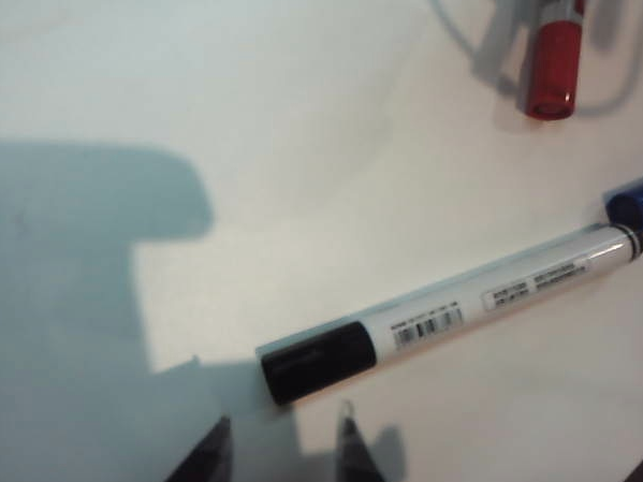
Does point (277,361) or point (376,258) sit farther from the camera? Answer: point (376,258)
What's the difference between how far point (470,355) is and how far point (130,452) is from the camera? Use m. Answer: about 0.031 metres
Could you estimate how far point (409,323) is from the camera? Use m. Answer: about 0.146 metres
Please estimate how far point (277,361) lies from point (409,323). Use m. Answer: about 0.041 metres
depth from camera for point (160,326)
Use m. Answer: about 0.139 metres
